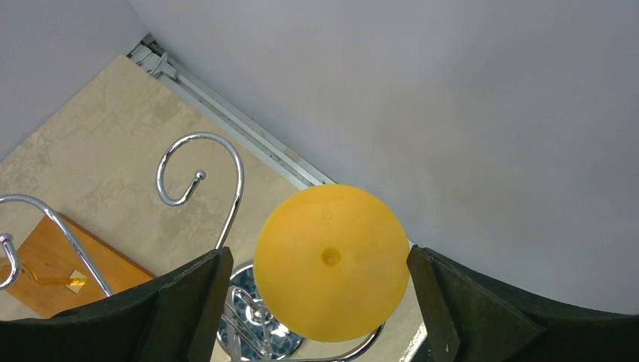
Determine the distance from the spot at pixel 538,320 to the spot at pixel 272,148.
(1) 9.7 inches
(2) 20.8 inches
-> 2
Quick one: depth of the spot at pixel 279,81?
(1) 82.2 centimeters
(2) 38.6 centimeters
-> 2
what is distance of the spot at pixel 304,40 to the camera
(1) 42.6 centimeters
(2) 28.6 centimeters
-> 2
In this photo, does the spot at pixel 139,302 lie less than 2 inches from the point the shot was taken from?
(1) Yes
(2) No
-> 2
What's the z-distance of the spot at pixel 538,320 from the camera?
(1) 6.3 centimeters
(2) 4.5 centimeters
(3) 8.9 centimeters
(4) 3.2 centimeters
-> 1
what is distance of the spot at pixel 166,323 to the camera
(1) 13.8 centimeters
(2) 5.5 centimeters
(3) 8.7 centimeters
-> 3
